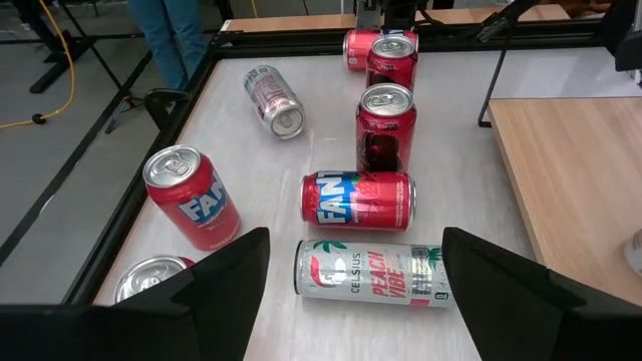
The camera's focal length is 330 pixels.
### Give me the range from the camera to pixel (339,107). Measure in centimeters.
about 52.8 cm

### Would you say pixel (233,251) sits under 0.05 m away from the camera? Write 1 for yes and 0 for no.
0

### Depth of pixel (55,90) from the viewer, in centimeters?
about 220.2 cm

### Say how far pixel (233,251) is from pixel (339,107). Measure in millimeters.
about 468 mm

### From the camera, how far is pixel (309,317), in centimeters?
about 33.0 cm

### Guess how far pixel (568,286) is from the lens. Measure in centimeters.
about 6.5 cm

